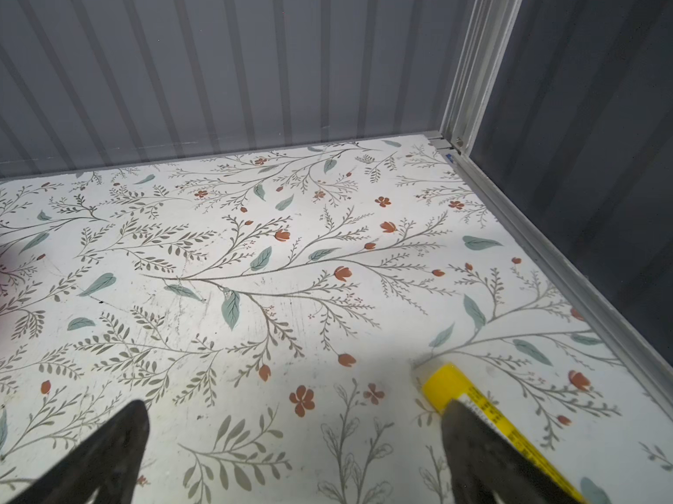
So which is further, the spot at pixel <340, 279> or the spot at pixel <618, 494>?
spot at pixel <340, 279>
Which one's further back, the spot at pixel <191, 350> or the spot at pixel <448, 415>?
spot at pixel <191, 350>
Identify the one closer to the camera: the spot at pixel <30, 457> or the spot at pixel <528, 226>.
spot at pixel <30, 457>
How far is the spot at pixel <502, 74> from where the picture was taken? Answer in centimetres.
40
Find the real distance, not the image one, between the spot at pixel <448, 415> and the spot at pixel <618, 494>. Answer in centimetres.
15
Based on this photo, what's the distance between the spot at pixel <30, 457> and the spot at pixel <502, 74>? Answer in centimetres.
56
